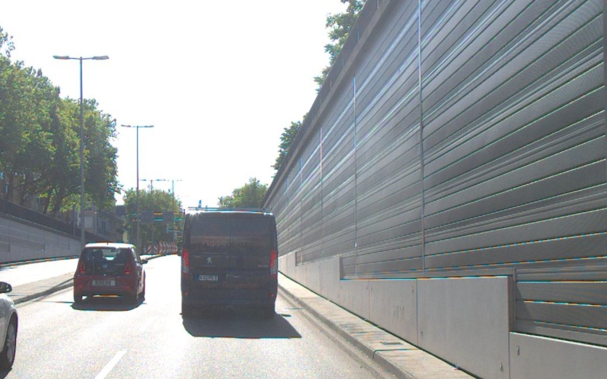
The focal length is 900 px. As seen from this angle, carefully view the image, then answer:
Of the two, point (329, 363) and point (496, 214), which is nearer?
point (496, 214)

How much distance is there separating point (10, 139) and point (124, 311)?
5184 cm

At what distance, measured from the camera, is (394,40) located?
48.7 ft

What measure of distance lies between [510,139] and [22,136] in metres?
63.1

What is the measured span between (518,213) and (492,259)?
90cm

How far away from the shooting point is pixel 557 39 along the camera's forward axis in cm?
775

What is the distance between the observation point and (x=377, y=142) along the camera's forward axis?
53.7 ft

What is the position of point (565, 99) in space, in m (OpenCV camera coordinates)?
(2.13, -0.69, 7.57)

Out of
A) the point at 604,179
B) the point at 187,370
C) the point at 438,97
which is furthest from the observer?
the point at 438,97

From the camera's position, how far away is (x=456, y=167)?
1090 centimetres

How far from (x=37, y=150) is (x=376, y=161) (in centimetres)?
6663

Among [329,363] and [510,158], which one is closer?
[510,158]

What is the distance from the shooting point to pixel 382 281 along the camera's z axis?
15.4m

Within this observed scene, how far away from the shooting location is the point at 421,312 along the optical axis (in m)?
12.6

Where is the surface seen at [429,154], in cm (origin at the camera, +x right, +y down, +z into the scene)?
(170, -44, 1239)

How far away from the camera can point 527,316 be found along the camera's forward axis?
8415 mm

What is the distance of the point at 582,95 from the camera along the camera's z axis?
23.8 ft

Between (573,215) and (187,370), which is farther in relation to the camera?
(187,370)

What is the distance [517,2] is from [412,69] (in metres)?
4.60

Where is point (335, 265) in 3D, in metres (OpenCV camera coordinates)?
(0.76, 1.74, 21.65)

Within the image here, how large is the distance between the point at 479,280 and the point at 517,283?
1.07 m

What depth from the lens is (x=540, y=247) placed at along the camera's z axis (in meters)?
8.08

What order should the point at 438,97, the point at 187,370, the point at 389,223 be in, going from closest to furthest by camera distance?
the point at 187,370
the point at 438,97
the point at 389,223
